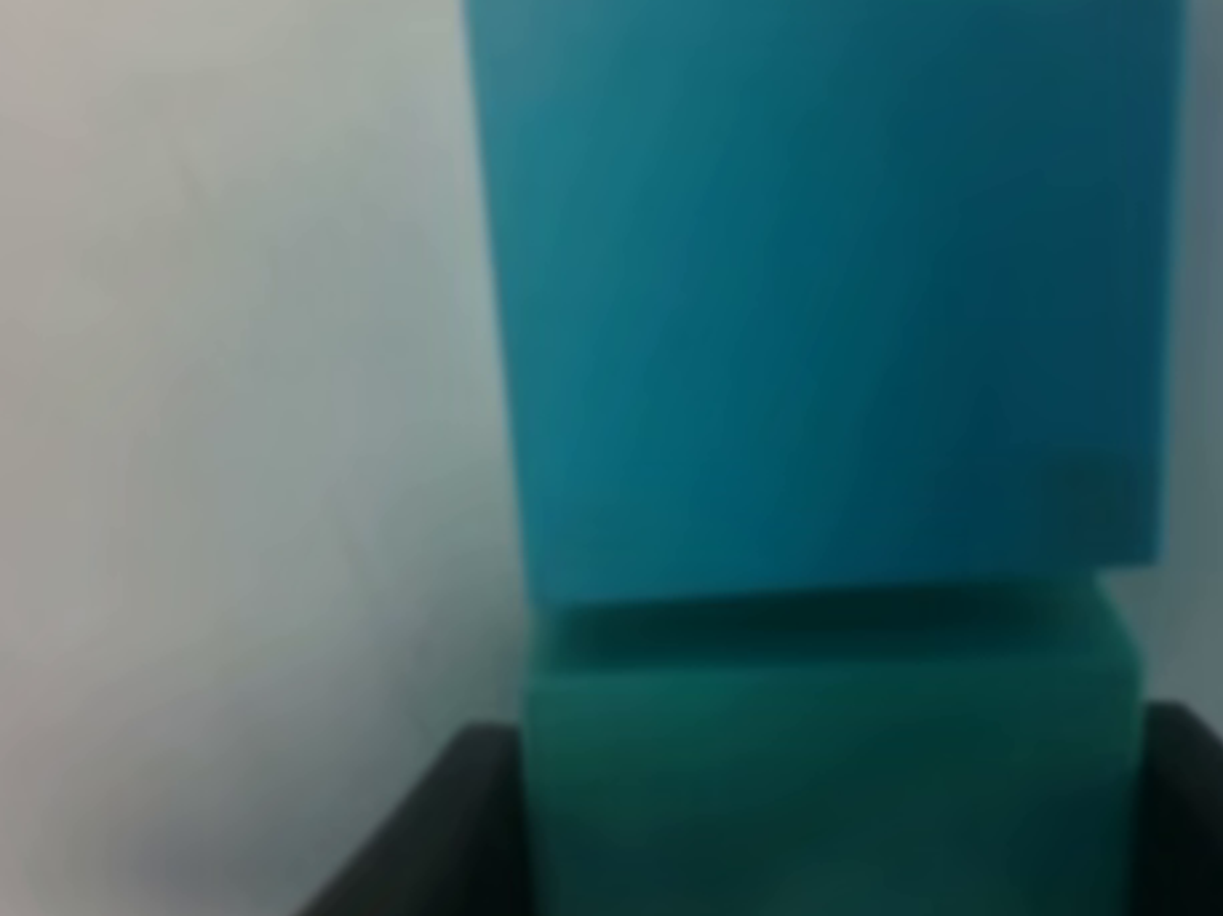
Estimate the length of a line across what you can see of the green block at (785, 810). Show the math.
Physical size ≈ 4.2 cm
Opposite edges: (527, 810), (1130, 810)
Apparent size = 1130 − 527 = 603 px
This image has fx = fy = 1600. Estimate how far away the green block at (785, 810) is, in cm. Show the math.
Depth = focal length × physical size ÷ apparent size = 1600 × 4.2 ÷ 603 = 11.1 cm
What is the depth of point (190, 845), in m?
0.102
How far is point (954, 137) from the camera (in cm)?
9.6
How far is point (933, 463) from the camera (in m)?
0.103
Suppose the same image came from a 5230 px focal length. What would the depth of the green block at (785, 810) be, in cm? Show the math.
Depth = focal length × physical size ÷ apparent size = 5230 × 4.2 ÷ 603 = 36.4 cm
